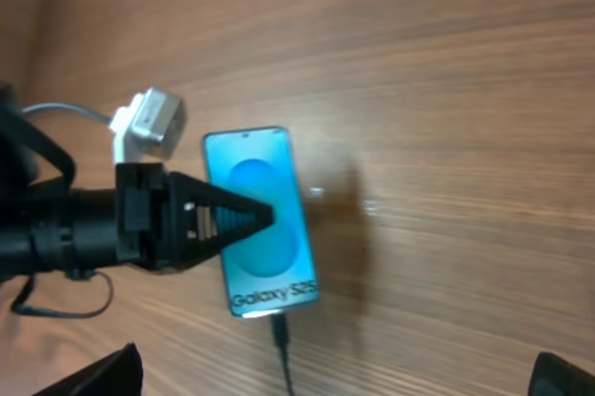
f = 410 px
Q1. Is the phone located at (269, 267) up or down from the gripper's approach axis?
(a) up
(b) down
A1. b

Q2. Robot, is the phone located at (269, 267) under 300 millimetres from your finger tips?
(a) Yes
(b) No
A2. a

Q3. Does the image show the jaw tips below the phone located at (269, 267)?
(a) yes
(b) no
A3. a

